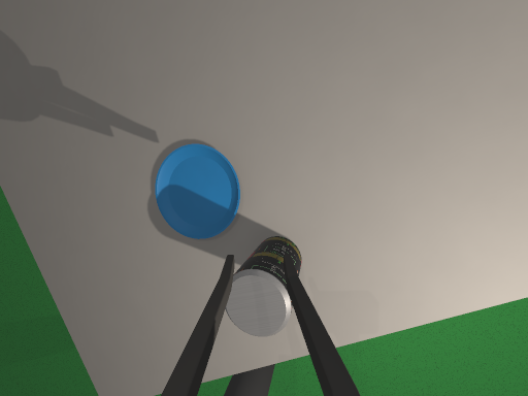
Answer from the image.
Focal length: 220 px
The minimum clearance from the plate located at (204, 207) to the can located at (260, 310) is 2.0 inches.
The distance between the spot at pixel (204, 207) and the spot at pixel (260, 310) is 7.3 inches.
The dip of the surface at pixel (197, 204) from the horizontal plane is 0°.
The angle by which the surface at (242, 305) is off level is 0°.
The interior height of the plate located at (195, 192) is 0.4 inches.
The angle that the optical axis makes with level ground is 74°.
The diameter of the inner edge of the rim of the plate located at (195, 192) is 5.4 inches.
